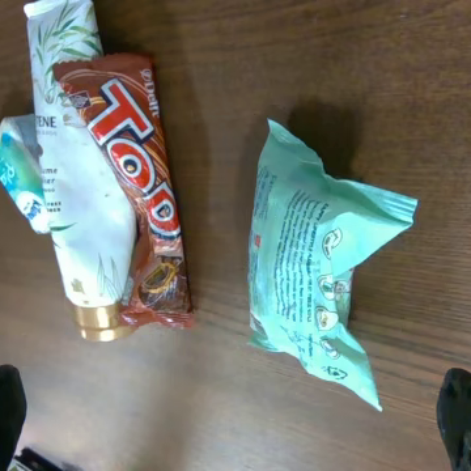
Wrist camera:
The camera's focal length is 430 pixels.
The gripper's remaining advance to be level with the green packet @ x=13, y=148 is 21.3 centimeters.
Measured left/right from the fingertips, the green packet @ x=13, y=148 sits 14.8 centimeters to the left.
